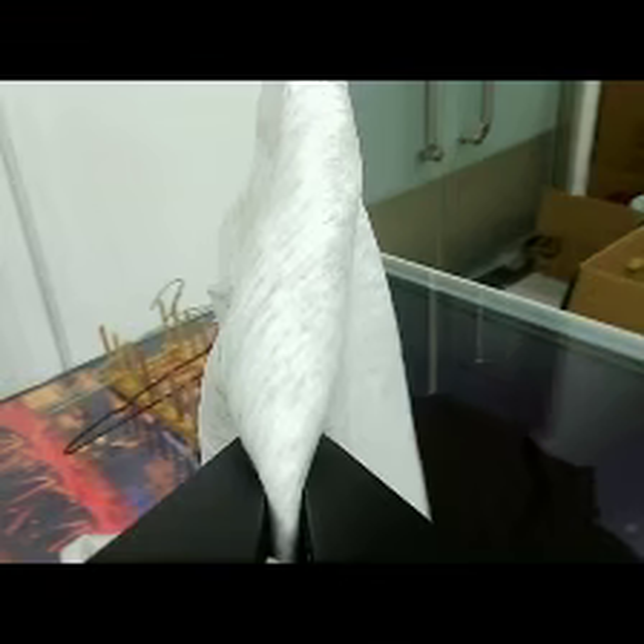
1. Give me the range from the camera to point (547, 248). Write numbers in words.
One hundred sixty-eight centimetres
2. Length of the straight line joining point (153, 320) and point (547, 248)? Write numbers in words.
One hundred twenty-one centimetres
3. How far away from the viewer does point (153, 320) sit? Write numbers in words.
Eighty-four centimetres
